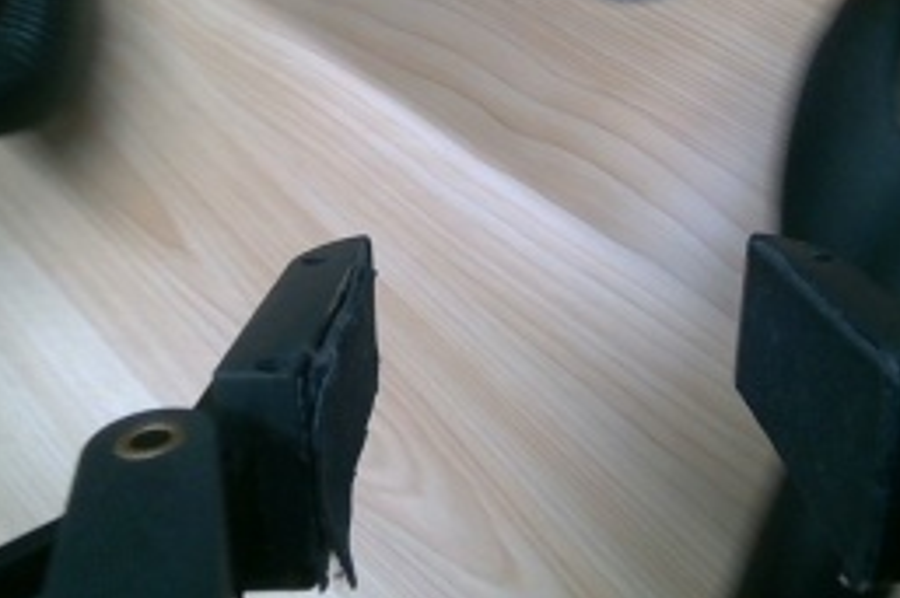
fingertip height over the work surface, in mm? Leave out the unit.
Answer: 124
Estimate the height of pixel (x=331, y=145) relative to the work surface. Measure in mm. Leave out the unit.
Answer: 0
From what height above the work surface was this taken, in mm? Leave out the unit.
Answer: 231
